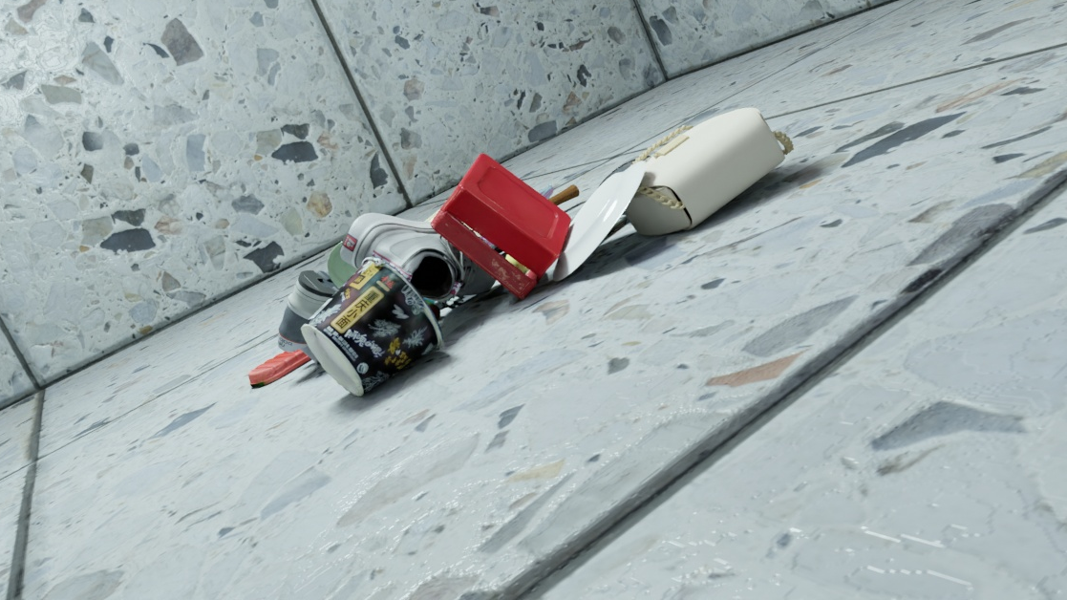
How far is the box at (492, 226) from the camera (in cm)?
112.5
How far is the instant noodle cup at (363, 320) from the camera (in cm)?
100.4
